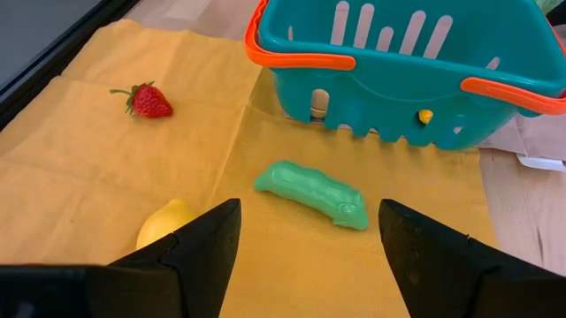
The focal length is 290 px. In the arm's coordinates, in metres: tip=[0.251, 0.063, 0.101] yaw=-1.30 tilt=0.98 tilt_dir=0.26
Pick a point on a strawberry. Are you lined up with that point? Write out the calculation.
Strawberry: at (146, 100)
Spot straight below the gripper: (299, 280)
Gap right in the image: about -0.136 m
Gap up in the image: about 0.149 m
Image right, in the arm's axes = (cos(yaw), sin(yaw)) = (cos(-1.30), sin(-1.30)) = (0.267, -0.964)
Image up, in the arm's axes = (-sin(yaw), cos(yaw)) = (0.964, 0.267)
Move = gap right * image right + gap up * image up = -0.136 * (0.267, -0.964) + 0.149 * (0.964, 0.267) = (0.107, 0.171) m
New position = tip + move = (0.251, 0.063) + (0.107, 0.171) = (0.358, 0.234) m
Length of the move = sqrt(0.107^2 + 0.171^2) = 0.202 m
Lined up (within 0.02 m)? 0.202 >= 0.02, so no
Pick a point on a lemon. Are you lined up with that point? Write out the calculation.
Lemon: at (168, 220)
Spot straight below the gripper: (299, 280)
Gap right in the image: about -0.082 m
Gap up in the image: about 0.026 m
Image right, in the arm's axes = (cos(yaw), sin(yaw)) = (cos(-1.30), sin(-1.30)) = (0.267, -0.964)
Image up, in the arm's axes = (-sin(yaw), cos(yaw)) = (0.964, 0.267)
Move = gap right * image right + gap up * image up = -0.082 * (0.267, -0.964) + 0.026 * (0.964, 0.267) = (0.003, 0.086) m
New position = tip + move = (0.251, 0.063) + (0.003, 0.086) = (0.254, 0.149) m
Length of the move = sqrt(0.003^2 + 0.086^2) = 0.086 m
Lined up (within 0.02 m)? 0.086 >= 0.02, so no
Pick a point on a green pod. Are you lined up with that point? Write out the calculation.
Green pod: at (311, 192)
Spot straight below the gripper: (299, 280)
Gap right in the image: about 0.009 m
Gap up in the image: about 0.057 m
Image right, in the arm's axes = (cos(yaw), sin(yaw)) = (cos(-1.30), sin(-1.30)) = (0.267, -0.964)
Image up, in the arm's axes = (-sin(yaw), cos(yaw)) = (0.964, 0.267)
Move = gap right * image right + gap up * image up = 0.009 * (0.267, -0.964) + 0.057 * (0.964, 0.267) = (0.057, 0.007) m
New position = tip + move = (0.251, 0.063) + (0.057, 0.007) = (0.308, 0.070) m
Length of the move = sqrt(0.057^2 + 0.007^2) = 0.057 m
Lined up (within 0.02 m)? 0.057 >= 0.02, so no
